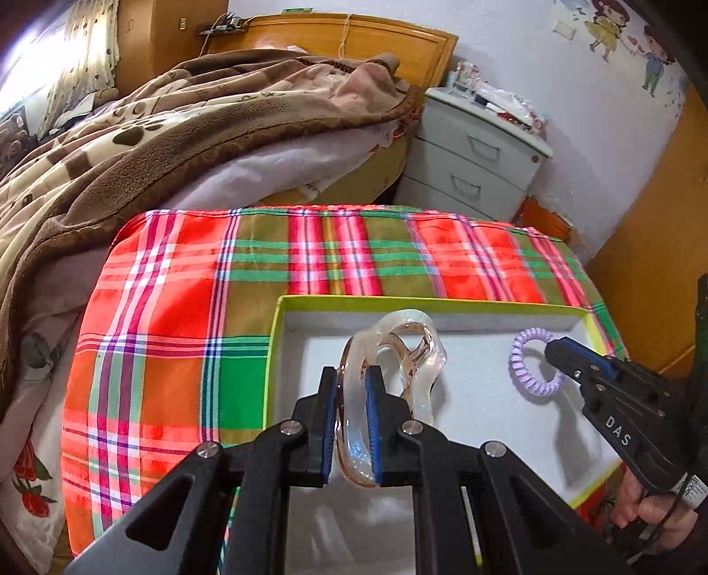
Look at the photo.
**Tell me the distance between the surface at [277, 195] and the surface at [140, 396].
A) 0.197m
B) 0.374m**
B) 0.374m

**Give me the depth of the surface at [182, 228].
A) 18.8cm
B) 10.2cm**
A) 18.8cm

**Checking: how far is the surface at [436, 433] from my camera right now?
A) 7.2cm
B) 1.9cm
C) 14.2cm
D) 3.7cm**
A) 7.2cm

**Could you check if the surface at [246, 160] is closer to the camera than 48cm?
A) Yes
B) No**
A) Yes

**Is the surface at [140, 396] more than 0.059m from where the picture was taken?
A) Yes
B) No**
A) Yes

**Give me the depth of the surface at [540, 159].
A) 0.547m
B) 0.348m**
A) 0.547m

